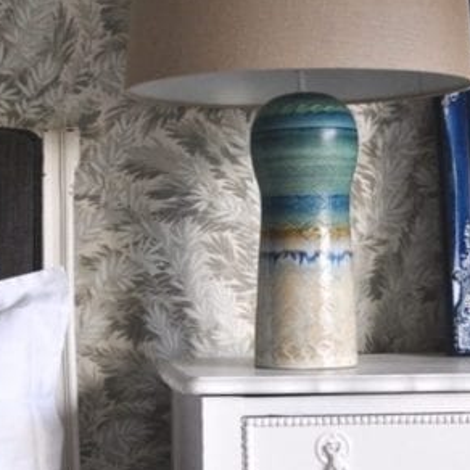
**how much behind the point at [401, 441] is the point at [375, 205]
In m, please. Answer in JSON.**
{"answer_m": 0.46}

**how far away is the ceramic lamp base @ [305, 232] from the white headboard frame @ [66, 259]
In m, please. Answer in JSON.**
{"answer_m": 0.38}

**Please verify whether the lens is less than 5 m from the white headboard frame @ [66, 259]. Answer in JSON.**
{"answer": true}

**Is the ceramic lamp base @ [305, 232] less than 1 m away from where the picture was taken? Answer in JSON.**
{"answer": false}

**What's the camera's distance to the point at [20, 337]? In m, please. Answer in JSON.**
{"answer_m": 2.34}

**Measure how far the point at [375, 205] and the point at [404, 420] are from each other. In m, please. Answer in JSON.**
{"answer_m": 0.53}

